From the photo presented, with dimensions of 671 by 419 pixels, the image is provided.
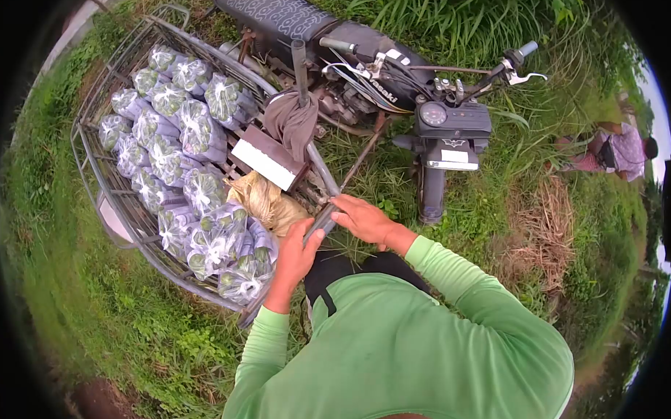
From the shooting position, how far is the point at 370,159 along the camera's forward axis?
1.182 metres

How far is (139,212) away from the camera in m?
0.774

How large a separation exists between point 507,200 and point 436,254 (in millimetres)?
1594

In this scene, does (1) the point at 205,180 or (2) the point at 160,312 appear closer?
(1) the point at 205,180

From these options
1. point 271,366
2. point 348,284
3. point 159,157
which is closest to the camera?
point 271,366

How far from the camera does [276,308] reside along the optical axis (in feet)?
1.326

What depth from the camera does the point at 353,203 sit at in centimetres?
50.3

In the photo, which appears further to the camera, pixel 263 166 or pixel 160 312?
pixel 160 312

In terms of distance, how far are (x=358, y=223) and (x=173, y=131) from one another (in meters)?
1.111

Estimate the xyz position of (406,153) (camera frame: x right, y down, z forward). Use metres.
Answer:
(0.360, -0.287, 1.082)

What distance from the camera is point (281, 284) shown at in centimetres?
41.8

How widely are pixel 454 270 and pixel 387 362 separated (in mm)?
235

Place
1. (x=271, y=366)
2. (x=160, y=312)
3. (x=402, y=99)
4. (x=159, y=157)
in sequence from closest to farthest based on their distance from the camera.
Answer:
(x=271, y=366)
(x=402, y=99)
(x=159, y=157)
(x=160, y=312)

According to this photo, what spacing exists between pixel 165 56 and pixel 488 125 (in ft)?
4.763

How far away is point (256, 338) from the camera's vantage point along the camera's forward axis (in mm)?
379

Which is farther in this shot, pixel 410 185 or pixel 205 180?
pixel 410 185

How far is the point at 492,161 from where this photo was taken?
1.327 metres

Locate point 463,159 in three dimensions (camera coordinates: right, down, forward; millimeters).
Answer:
(394, -157, 597)

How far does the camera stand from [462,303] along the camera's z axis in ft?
1.111

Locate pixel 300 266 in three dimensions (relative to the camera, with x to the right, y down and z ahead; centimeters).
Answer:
(-7.1, 11.4, 43.4)

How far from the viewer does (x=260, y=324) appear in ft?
1.289

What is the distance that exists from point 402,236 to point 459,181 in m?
1.190

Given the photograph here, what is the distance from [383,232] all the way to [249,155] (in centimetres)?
67.7
